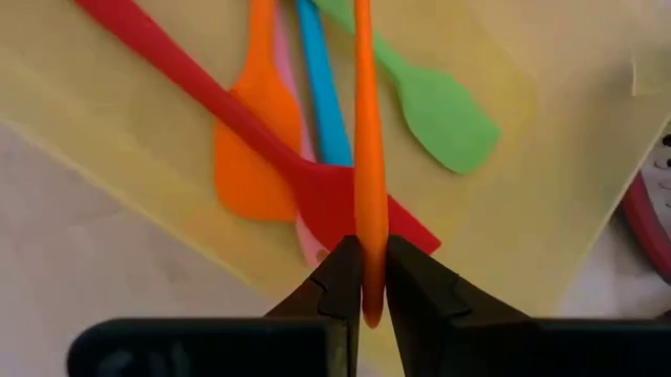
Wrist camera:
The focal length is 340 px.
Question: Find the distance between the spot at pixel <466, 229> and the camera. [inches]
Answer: Maybe 7.7 in.

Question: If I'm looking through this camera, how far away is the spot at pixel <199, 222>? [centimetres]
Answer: Approximately 15.8 cm.

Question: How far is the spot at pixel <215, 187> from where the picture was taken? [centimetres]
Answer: Close to 15.8 cm.

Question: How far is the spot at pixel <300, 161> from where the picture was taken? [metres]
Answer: It's 0.157 m away.

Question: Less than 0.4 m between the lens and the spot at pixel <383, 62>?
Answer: yes

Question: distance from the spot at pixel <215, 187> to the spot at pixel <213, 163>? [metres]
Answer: 0.011 m or so.

